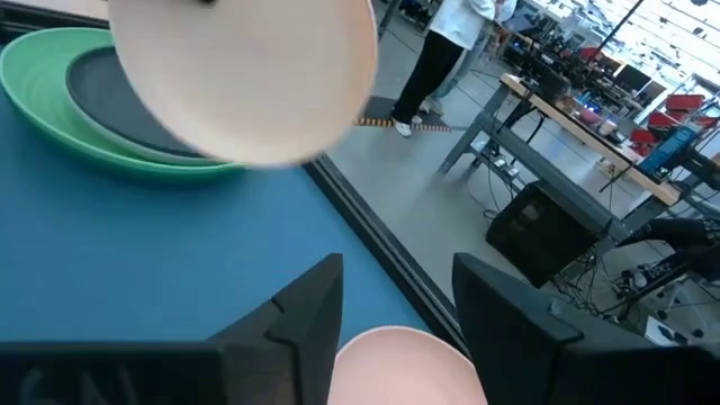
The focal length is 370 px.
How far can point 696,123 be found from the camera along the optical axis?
6.012ft

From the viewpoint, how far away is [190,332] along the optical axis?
276 millimetres

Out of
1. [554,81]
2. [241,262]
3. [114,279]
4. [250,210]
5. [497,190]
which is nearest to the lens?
[114,279]

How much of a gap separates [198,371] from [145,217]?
0.34 m

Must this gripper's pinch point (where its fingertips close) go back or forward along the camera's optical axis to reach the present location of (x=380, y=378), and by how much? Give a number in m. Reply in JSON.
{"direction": "forward", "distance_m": 0.211}

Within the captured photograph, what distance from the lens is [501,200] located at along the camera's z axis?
2875 millimetres

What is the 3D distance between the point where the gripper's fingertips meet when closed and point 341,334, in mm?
254

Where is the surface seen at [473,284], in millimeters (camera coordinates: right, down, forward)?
(28, 20, 90)

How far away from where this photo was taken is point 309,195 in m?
0.47

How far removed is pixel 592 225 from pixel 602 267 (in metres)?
0.93

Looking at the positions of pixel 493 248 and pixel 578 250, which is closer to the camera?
pixel 578 250

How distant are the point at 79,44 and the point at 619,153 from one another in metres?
2.41

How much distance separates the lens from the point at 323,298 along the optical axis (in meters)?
0.08

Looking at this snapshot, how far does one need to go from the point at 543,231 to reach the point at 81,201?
7.255ft

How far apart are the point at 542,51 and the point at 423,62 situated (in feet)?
2.72

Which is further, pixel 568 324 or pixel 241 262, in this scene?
pixel 241 262

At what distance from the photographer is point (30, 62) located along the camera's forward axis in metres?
0.34

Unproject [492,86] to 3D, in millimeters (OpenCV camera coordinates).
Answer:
(1868, -1703, 5198)

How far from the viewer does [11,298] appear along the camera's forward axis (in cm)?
23.7

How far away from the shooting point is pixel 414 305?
1.336 feet

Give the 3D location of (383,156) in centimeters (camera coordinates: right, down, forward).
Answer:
(14.5, -32.9, 250.3)

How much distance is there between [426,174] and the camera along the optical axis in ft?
8.64

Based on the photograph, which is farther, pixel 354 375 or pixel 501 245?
pixel 501 245

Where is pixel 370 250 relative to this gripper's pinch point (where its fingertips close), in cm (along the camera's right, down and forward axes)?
(0.0, 3.6, 33.2)

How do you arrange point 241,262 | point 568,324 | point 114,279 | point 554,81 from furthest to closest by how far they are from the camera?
point 554,81, point 241,262, point 114,279, point 568,324

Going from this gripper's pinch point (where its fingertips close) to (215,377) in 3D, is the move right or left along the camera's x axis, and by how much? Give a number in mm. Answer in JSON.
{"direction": "left", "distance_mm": 25}

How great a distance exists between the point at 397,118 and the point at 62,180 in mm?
2840
